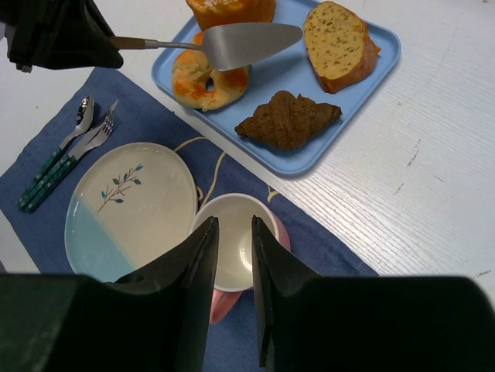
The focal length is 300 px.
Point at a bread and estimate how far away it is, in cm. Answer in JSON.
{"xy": [338, 43], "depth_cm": 35.8}
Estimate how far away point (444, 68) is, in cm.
33.9
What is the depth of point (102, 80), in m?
0.506
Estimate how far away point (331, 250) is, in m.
0.316
